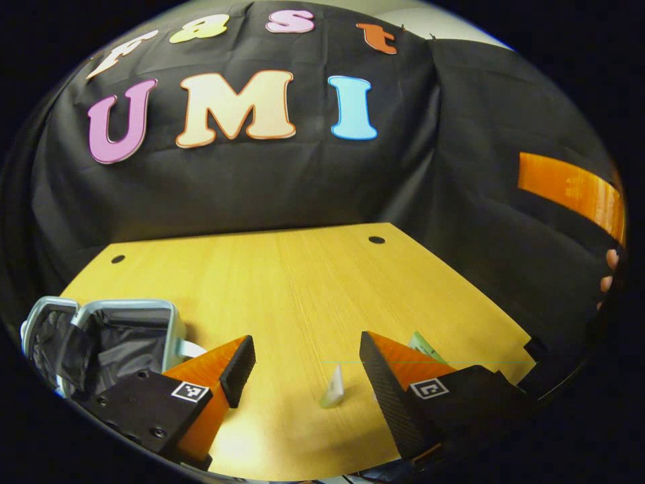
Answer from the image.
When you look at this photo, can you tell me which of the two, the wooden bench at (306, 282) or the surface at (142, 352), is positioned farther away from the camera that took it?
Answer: the wooden bench at (306, 282)
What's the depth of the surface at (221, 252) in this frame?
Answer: roughly 53.8 centimetres
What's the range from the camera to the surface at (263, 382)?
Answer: roughly 23.0 centimetres
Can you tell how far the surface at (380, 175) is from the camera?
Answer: roughly 70.9 centimetres
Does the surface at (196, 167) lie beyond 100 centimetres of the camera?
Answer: no
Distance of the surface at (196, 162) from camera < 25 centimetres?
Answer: no
